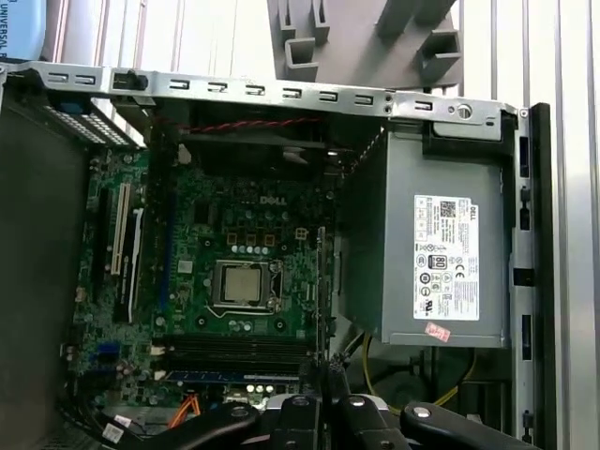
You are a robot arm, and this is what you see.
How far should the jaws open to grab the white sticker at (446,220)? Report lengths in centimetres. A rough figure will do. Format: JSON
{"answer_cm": 4}
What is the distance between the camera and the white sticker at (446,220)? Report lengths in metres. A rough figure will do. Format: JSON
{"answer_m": 0.23}
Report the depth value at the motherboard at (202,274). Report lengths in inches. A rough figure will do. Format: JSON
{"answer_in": 14}
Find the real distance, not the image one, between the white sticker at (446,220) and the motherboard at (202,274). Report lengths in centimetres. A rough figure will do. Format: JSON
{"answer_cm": 23}
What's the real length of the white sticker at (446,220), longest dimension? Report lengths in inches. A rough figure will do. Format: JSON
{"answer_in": 3}
